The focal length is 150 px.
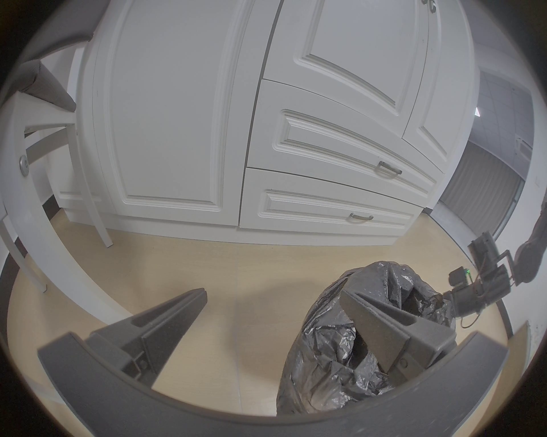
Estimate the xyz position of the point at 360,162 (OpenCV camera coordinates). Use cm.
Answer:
(22.8, -14.9, 33.8)

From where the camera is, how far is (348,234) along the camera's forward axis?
533 millimetres

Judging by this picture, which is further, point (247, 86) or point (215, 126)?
point (215, 126)

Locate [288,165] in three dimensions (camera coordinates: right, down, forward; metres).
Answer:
(0.036, -0.123, 0.327)

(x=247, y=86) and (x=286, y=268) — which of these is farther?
(x=286, y=268)

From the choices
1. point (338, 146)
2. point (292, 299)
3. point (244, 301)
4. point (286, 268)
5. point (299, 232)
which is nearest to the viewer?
point (338, 146)

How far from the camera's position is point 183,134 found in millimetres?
249

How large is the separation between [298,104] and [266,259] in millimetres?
420

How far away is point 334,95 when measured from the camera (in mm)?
236

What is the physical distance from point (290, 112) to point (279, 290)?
43.1cm

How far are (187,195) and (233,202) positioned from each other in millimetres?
121

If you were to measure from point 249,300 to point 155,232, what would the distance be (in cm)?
36.8

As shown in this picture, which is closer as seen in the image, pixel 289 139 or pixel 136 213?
pixel 289 139

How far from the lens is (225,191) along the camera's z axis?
349mm

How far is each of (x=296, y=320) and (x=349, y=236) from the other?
374 millimetres

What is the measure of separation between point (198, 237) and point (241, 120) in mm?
358

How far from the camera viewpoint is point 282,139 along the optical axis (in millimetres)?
287

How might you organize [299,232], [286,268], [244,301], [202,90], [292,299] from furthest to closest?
1. [299,232]
2. [286,268]
3. [292,299]
4. [244,301]
5. [202,90]

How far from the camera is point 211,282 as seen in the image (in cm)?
35.8

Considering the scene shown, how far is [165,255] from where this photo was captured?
0.38 metres

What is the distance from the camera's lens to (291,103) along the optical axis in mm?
241

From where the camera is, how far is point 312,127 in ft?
0.91

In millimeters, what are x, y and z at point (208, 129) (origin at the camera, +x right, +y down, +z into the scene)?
(-128, -179, 254)
